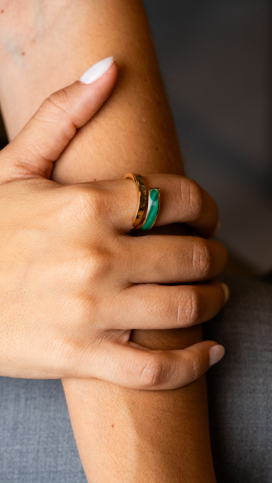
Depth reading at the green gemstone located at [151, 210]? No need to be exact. 166 mm
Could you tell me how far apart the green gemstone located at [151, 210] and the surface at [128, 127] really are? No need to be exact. 46 mm
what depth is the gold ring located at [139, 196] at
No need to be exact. 163 mm
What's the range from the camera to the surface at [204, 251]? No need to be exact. 179 mm
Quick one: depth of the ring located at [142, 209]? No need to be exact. 164 mm
